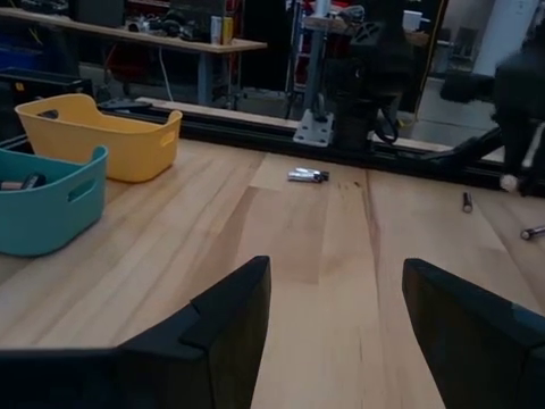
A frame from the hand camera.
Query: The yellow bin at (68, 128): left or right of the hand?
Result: left
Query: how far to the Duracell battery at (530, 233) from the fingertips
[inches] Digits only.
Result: 14.8
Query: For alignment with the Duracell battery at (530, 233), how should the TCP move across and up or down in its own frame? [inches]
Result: 9.4 to the right, then 4.2 down
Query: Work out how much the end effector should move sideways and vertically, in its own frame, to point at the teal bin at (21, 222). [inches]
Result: 8.0 to the left, then 1.5 down
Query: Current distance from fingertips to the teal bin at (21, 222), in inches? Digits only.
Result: 9.7
